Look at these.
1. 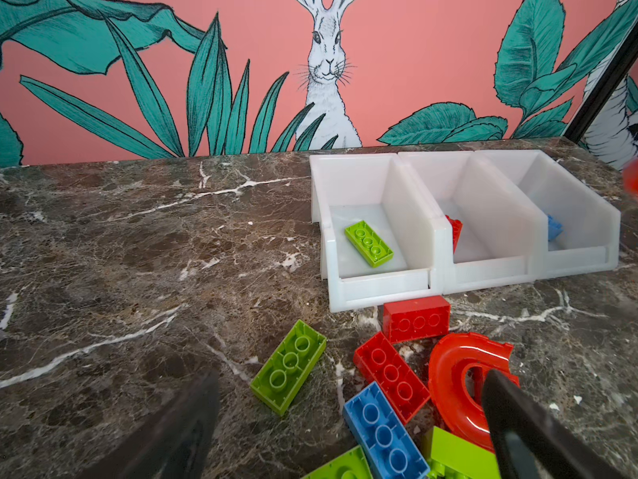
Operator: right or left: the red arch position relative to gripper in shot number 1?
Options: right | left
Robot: right
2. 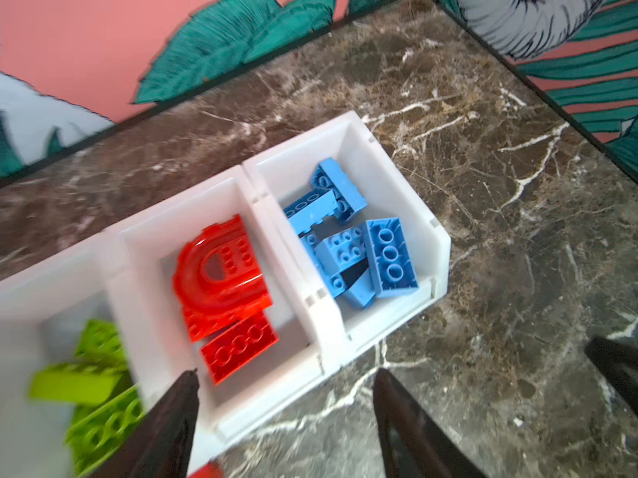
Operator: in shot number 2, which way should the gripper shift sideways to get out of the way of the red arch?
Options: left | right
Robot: right
